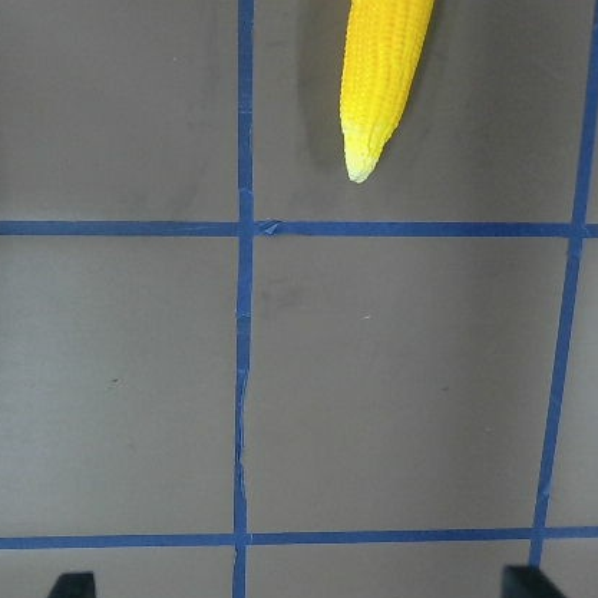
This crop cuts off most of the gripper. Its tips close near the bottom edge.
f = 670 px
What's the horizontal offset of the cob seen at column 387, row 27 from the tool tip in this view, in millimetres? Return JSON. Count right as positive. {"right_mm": 73}
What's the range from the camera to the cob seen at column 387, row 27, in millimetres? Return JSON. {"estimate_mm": 401}
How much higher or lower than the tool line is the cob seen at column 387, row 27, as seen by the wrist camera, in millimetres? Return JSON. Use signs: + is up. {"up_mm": 219}
